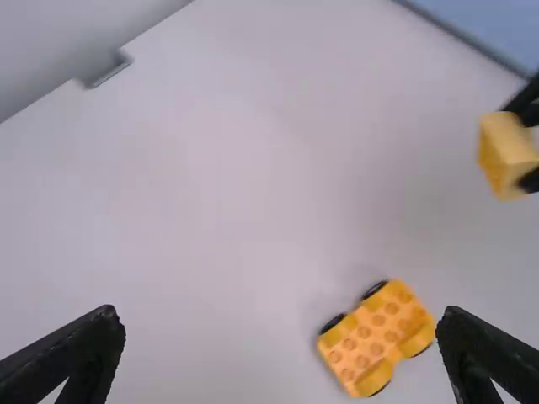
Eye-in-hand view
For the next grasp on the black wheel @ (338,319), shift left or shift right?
From what I can see, right.
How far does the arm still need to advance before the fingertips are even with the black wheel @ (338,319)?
0.14 metres or so.
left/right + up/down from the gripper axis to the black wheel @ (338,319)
Shift 0.05 metres right and 0.14 metres down.
